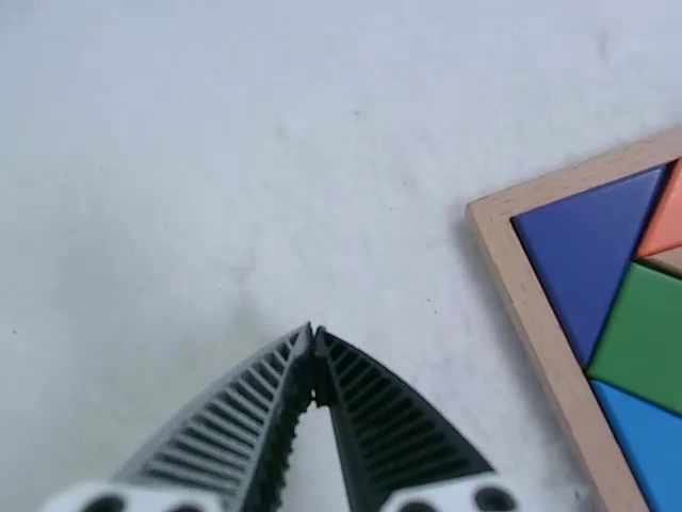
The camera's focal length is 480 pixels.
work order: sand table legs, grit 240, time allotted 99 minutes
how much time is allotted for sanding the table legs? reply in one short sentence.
the time allotted is 99 minutes.
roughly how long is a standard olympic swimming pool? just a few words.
50 metres long
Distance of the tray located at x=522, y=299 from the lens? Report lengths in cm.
13.8 centimetres
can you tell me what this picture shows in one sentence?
a dark ribbed gripper is above a pale, speckled surface, with part of a wooden-framed puzzle of colourful pieces on the right.
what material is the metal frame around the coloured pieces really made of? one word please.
wood
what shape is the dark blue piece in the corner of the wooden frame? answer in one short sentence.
it looks like a triangle.
